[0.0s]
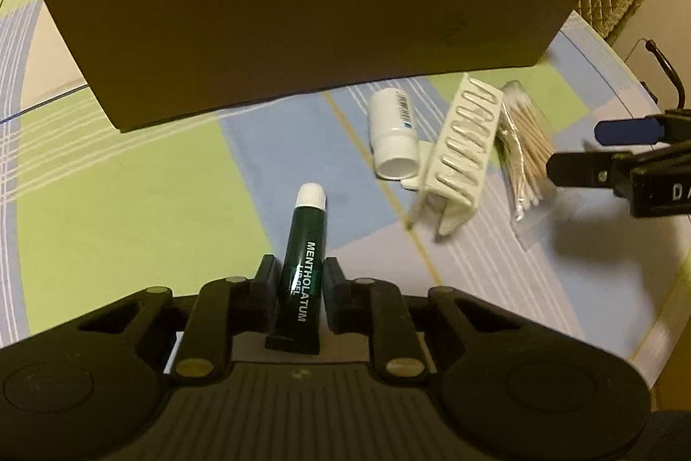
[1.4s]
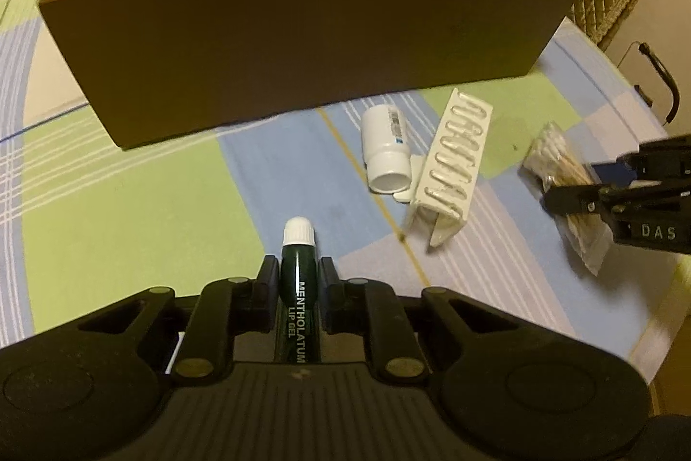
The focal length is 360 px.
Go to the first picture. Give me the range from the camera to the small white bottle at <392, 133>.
18.4 centimetres

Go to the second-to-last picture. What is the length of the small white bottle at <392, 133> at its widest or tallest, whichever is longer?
5.3 centimetres

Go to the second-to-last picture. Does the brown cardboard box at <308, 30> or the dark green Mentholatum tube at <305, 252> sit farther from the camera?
the brown cardboard box

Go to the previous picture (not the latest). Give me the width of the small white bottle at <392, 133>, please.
2.7 centimetres

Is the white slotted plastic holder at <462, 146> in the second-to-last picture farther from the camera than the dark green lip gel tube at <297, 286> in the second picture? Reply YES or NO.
YES

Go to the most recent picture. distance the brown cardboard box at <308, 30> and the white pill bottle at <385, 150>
7.7 centimetres

